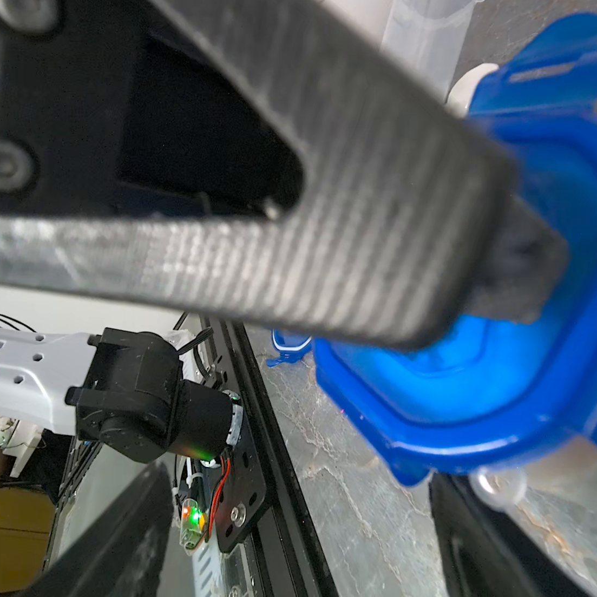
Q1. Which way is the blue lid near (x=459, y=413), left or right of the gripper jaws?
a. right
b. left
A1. a.

